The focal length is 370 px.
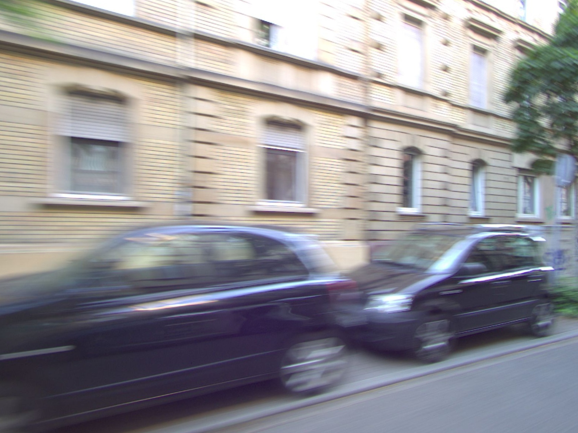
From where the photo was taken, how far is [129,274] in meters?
3.81

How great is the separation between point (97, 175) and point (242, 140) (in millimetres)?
2988

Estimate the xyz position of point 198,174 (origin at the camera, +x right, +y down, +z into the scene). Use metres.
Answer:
(-1.84, -0.83, 7.53)

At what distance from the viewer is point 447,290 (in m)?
4.35

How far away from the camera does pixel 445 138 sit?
1139 cm

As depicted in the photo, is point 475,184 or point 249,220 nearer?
point 249,220

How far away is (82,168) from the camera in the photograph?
707 centimetres

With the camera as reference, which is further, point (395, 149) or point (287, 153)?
point (395, 149)

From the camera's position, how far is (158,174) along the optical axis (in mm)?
7292

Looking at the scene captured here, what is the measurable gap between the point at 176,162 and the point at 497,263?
5944 millimetres

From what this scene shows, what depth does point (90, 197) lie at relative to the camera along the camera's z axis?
6.94m

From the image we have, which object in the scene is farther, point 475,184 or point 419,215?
point 475,184

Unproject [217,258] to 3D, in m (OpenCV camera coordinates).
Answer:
(-0.60, 0.34, 3.09)

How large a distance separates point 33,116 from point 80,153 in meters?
0.98

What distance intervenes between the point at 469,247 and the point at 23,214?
23.0 feet

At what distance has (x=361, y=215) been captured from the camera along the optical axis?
9.95 metres

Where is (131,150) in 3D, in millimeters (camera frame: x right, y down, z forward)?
(-3045, -1232, 7107)

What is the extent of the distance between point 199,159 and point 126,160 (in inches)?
55.3

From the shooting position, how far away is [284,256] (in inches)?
138

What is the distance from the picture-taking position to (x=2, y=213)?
20.1 feet

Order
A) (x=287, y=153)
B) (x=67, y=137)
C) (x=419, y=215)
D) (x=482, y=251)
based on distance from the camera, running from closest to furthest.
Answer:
(x=482, y=251) < (x=67, y=137) < (x=287, y=153) < (x=419, y=215)

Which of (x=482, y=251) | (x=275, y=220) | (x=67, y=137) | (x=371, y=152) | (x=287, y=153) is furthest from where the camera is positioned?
(x=371, y=152)

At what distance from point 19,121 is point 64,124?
2.22ft
